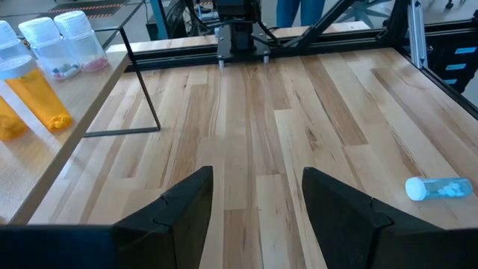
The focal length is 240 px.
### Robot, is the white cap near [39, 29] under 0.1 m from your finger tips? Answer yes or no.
no

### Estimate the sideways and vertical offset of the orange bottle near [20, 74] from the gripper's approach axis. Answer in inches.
left 6.9, up 1.5

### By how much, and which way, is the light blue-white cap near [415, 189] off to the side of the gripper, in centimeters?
right 19.8

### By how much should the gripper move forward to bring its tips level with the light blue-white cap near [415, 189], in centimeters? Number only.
15.1

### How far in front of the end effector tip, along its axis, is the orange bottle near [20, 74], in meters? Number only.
0.087

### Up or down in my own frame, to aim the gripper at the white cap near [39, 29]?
up

